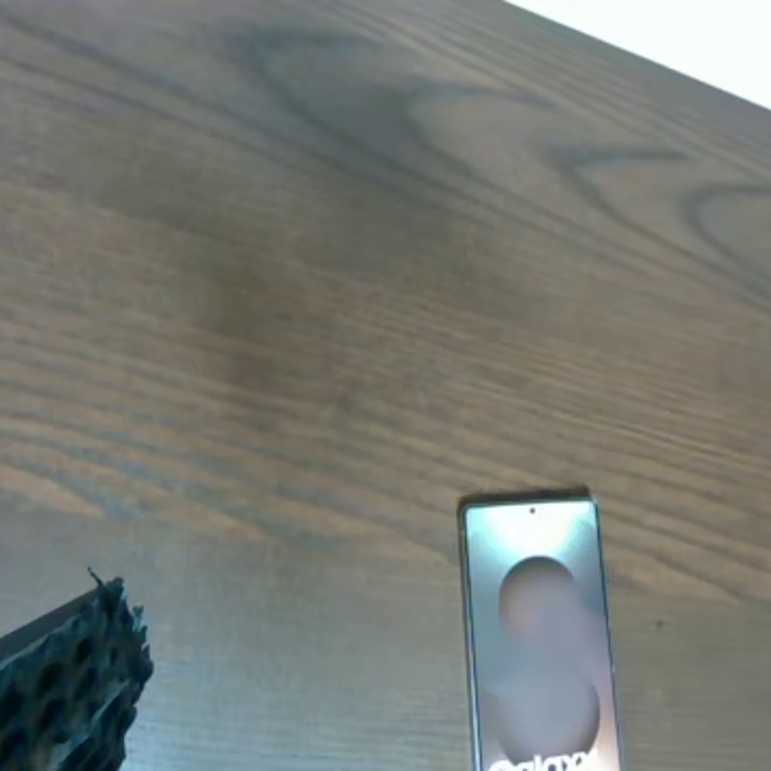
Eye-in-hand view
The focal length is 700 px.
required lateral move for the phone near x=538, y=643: right
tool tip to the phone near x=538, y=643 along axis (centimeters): 18.7
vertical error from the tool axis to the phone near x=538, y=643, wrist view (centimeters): down by 19.9
